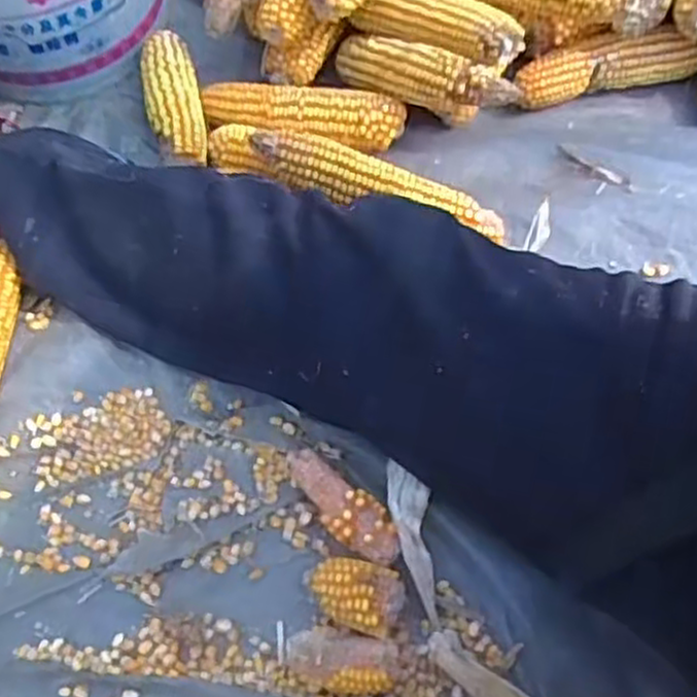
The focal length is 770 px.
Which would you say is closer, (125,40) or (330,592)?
(330,592)

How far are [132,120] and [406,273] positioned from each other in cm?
39.9

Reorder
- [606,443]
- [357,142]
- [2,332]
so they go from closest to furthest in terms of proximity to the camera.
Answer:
[606,443] < [2,332] < [357,142]

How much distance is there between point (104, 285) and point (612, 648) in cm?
45.9

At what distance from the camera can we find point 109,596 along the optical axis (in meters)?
0.54

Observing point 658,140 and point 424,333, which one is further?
point 658,140

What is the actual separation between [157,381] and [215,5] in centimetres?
33.0

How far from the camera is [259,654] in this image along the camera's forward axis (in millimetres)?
526

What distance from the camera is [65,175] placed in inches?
23.86

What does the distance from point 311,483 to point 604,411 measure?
205 mm

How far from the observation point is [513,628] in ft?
1.75

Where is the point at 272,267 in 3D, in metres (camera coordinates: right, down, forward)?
(-0.053, -0.055, 0.533)

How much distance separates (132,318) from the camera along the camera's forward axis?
0.61 meters

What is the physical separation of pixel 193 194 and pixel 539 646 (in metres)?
0.41

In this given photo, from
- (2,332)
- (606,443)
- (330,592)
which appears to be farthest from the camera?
(2,332)

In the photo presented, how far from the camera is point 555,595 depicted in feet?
1.75

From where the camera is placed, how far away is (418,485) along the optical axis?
0.55 metres

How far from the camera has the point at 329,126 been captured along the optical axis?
27.91 inches

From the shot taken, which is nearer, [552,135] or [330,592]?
[330,592]

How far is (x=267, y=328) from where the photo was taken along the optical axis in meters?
0.54

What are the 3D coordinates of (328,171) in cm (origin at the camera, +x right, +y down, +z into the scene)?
(-1.7, -14.0, 63.4)

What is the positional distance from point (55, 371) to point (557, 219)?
44.5cm

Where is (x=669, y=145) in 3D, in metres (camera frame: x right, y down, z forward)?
(0.285, -0.179, 0.738)
